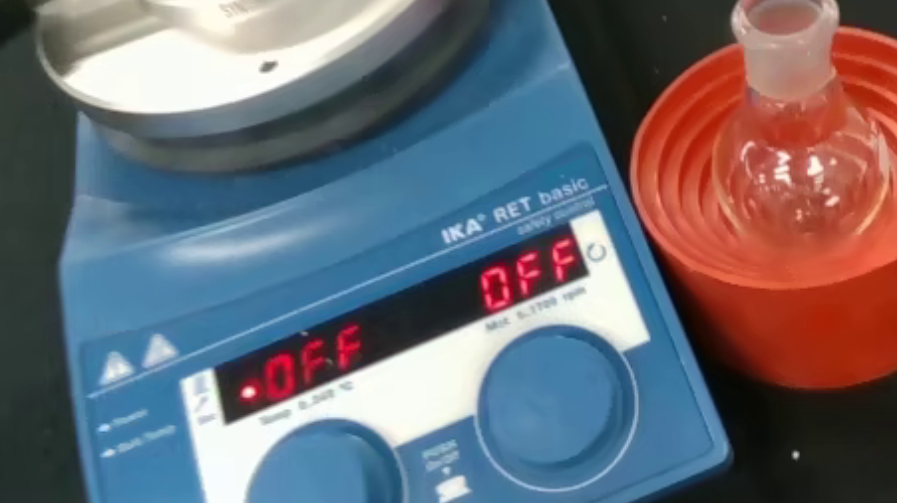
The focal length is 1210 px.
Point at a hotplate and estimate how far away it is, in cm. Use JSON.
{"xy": [319, 229], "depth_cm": 34.0}
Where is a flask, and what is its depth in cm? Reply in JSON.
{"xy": [794, 152], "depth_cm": 32.1}
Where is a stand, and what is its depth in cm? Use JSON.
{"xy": [816, 237], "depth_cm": 33.1}
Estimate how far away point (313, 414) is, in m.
0.315
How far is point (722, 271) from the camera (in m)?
0.314
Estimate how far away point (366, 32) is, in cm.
34.1
